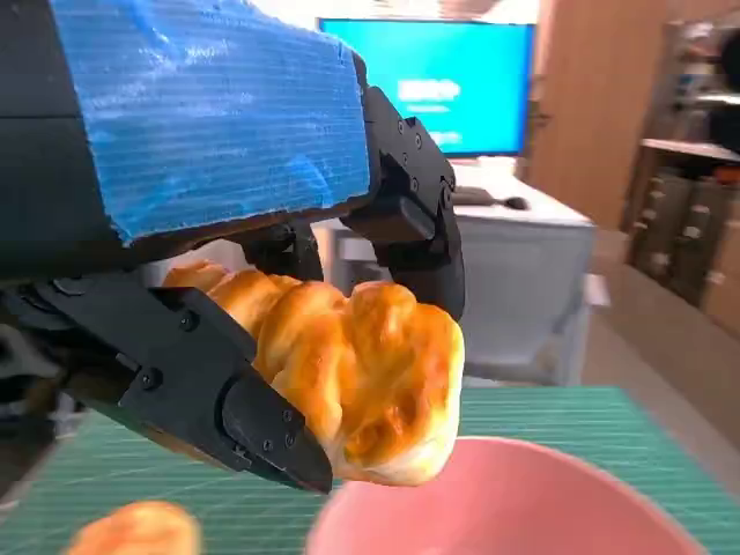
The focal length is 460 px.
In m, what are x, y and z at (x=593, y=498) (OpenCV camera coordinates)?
(0.140, 0.136, 0.279)

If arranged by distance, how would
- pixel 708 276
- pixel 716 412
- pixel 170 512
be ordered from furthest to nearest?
pixel 708 276, pixel 716 412, pixel 170 512

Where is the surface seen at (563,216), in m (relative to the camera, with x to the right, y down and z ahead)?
(0.472, -0.154, 1.092)

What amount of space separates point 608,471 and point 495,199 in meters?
0.909

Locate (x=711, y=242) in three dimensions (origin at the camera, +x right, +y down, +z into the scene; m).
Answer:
(1.794, -0.199, 2.346)

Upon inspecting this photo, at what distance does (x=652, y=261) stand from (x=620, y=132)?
1.296 metres

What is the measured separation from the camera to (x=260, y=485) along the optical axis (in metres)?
0.374

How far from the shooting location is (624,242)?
12.024 feet

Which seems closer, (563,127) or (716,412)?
(716,412)

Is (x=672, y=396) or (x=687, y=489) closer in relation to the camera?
(x=687, y=489)

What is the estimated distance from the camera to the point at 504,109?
49.39 inches

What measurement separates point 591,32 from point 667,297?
2.163 m

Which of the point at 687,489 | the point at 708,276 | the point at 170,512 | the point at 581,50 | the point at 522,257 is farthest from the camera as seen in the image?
the point at 581,50

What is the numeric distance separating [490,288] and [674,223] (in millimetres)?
2255

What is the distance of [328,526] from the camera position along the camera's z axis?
225 mm

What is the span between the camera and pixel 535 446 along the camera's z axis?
0.300m

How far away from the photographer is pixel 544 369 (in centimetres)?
104.4

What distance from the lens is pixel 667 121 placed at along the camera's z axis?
133.99 inches

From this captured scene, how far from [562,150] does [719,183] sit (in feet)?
5.028

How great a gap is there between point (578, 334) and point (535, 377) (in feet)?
0.455

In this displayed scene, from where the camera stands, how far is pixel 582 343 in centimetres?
103.3

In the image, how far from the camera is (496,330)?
1066 mm
